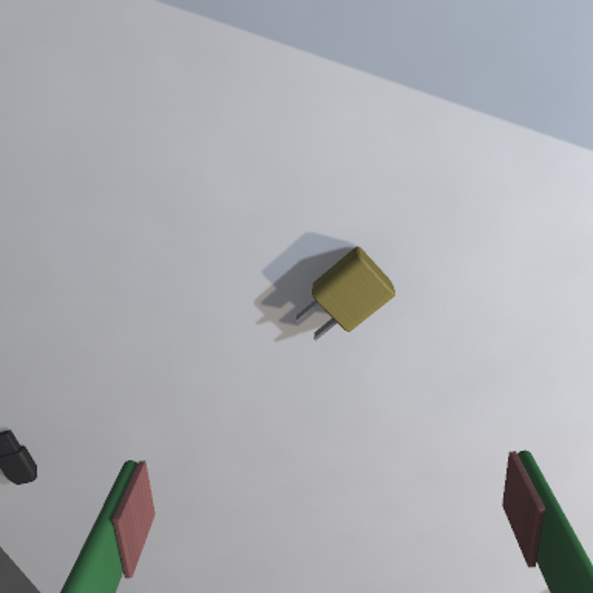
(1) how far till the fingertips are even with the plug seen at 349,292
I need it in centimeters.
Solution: Approximately 11.7 cm.
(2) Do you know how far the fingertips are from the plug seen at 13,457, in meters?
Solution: Approximately 0.233 m.
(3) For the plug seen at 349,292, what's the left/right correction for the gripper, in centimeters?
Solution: Right by 1.2 cm.
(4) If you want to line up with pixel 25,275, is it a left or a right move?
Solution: Left.
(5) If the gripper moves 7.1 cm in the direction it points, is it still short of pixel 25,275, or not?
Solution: Yep.
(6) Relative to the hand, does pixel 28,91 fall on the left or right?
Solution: Left.
